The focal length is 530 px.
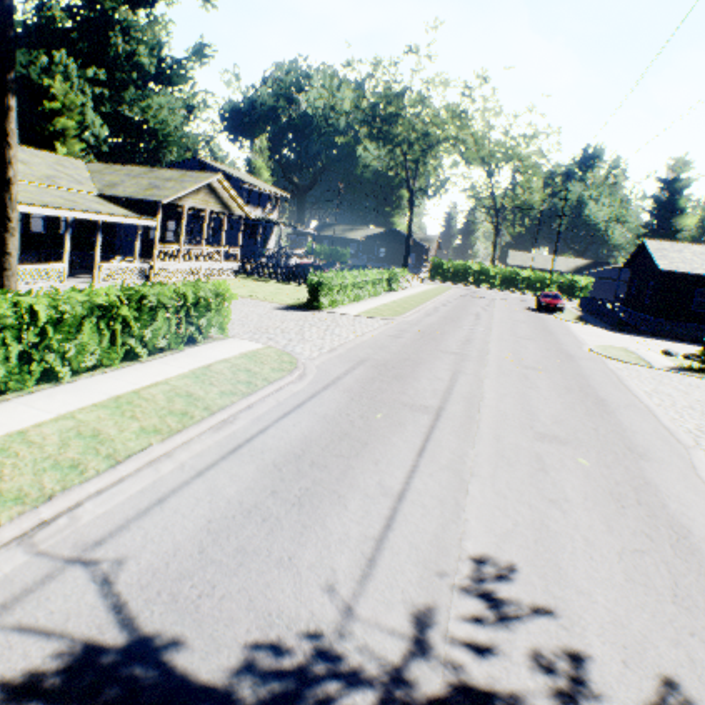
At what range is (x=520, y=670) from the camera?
514cm

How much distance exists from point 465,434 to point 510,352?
38.9ft

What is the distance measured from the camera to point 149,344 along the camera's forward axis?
41.9 feet

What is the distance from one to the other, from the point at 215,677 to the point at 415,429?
7.19 meters

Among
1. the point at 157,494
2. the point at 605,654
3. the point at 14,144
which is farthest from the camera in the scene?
the point at 14,144

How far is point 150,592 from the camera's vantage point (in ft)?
16.9

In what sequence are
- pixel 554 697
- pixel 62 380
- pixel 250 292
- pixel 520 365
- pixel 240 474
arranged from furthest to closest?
pixel 250 292, pixel 520 365, pixel 62 380, pixel 240 474, pixel 554 697

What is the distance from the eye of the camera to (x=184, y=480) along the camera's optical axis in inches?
290

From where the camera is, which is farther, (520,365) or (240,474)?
(520,365)

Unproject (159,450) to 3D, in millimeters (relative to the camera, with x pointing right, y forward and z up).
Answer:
(-2924, 7898, -1452)

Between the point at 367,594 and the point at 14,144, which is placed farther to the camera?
the point at 14,144

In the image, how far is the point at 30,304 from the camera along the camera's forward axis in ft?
30.0

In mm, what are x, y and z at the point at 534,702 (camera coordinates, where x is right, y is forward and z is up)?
(1445, 4816, -2829)

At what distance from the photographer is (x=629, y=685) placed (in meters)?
5.23

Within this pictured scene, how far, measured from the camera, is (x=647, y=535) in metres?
8.22

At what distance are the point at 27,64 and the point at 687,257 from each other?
202 ft

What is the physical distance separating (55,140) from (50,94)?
4573 millimetres

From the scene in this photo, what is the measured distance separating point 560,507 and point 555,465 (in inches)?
72.6

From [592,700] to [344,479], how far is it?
160 inches

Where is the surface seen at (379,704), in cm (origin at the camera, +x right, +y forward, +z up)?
(18, 447, -271)

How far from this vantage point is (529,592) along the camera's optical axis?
249 inches

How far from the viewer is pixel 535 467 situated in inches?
398

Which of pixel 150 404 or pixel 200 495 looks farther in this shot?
pixel 150 404
